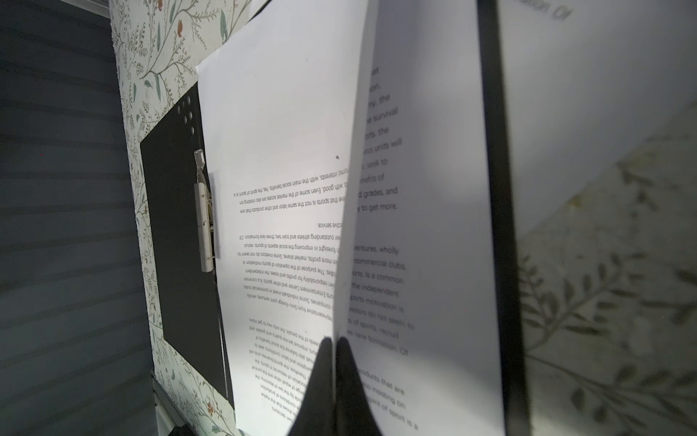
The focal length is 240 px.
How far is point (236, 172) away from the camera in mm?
192

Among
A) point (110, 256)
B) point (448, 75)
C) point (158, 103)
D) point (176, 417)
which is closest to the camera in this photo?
point (448, 75)

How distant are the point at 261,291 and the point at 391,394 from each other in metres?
0.110

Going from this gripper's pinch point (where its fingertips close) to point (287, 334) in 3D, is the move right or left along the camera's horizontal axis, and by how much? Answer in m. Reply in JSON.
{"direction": "left", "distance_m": 0.033}

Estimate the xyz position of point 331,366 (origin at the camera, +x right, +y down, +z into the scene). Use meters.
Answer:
(-0.002, 0.045, 0.076)

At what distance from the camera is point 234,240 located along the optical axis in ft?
0.664

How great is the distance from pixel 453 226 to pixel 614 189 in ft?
0.141

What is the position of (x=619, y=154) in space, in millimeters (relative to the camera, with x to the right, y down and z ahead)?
(79, -15, 67)

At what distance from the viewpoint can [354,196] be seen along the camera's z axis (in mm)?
123

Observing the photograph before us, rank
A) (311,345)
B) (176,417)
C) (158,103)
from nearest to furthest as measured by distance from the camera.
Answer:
(311,345) < (158,103) < (176,417)

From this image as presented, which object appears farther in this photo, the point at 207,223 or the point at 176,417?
the point at 176,417

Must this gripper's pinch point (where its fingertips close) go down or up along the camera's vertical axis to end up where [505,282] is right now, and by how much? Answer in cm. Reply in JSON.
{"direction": "up", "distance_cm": 2.7}

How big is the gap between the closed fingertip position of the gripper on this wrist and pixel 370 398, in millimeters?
56

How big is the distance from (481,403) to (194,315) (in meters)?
0.310

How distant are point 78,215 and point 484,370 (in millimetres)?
657

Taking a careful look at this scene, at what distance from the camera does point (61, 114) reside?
1.490 feet

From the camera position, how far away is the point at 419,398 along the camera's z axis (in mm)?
110

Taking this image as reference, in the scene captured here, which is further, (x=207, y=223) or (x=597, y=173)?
(x=207, y=223)

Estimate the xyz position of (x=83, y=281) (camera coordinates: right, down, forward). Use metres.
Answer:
(-0.475, 0.122, 0.459)

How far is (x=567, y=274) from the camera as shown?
77mm

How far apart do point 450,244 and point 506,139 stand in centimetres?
3.9

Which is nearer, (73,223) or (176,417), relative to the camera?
(176,417)

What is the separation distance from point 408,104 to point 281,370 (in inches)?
7.20

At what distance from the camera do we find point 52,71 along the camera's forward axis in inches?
17.72

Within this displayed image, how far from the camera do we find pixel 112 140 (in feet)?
1.657

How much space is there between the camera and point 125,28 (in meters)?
0.412

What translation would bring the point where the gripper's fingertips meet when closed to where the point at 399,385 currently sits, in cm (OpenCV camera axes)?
(3.1, 2.6, 2.1)
